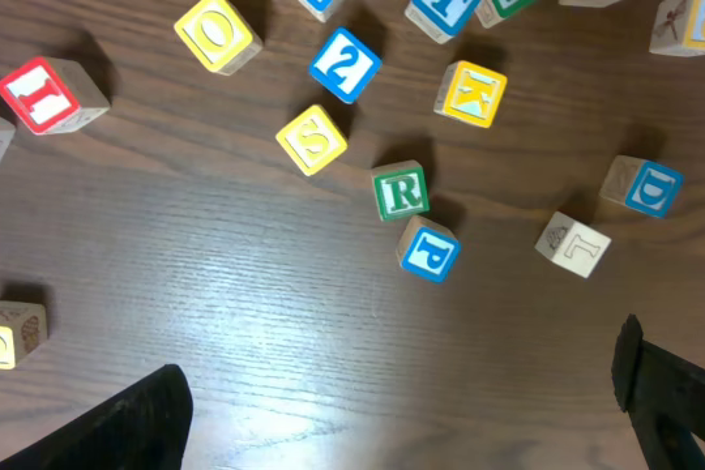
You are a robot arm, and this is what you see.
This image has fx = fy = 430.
Prompt: Should a rope on the cube at (51, 93) be pulled leftwards to centre it in the frame?
Response: no

Prompt: To set a cup down as far from the cube at (51, 93) as possible, which side of the image should it go on, right or left?
Response: right

Prompt: A scan reads the image's pixels row by row starting from the top. Which does it reach first, the cube at (51, 93) or the green block at (400, 187)?
Response: the cube

Prompt: Suppose the picture is drawn on a screen starting at its top row. Which shows up first, the green block at (400, 187) or the cube at (51, 93)?
Response: the cube

